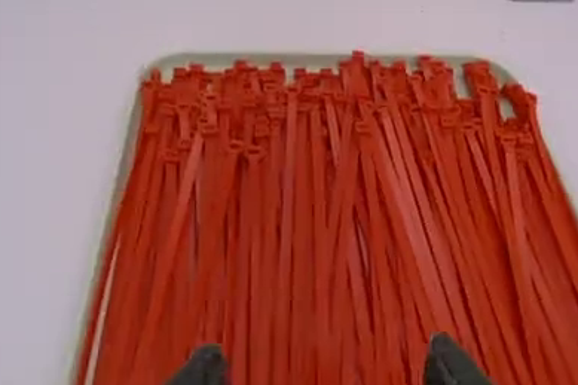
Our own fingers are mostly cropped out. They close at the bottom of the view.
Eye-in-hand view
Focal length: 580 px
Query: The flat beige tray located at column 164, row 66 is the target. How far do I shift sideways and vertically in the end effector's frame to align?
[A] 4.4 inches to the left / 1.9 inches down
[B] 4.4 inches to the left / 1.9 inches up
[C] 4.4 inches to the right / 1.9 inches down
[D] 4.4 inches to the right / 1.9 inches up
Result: A
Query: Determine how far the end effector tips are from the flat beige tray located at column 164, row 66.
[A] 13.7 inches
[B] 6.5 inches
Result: A
